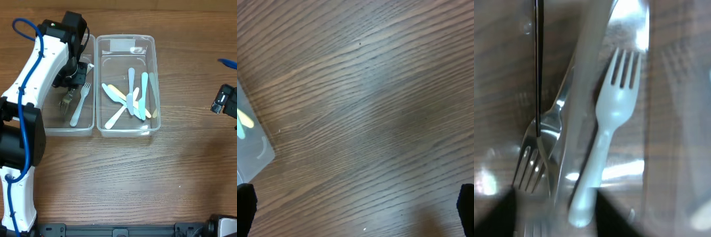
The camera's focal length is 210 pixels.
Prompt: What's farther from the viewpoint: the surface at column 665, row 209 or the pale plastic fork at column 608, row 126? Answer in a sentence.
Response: Between the surface at column 665, row 209 and the pale plastic fork at column 608, row 126, the object deeper in the scene is the surface at column 665, row 209.

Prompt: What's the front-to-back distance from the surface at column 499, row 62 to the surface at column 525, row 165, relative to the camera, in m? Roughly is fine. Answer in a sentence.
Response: With the surface at column 499, row 62 set to zero depth, the surface at column 525, row 165 sits at 0.04 m.

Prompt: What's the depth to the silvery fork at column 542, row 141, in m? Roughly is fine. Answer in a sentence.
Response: From where the picture was taken, the silvery fork at column 542, row 141 is about 0.17 m away.

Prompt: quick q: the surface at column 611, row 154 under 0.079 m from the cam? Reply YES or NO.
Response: NO

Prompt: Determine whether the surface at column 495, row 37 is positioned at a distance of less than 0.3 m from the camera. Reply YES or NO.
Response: YES

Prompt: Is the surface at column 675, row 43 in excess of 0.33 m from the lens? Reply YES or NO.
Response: NO

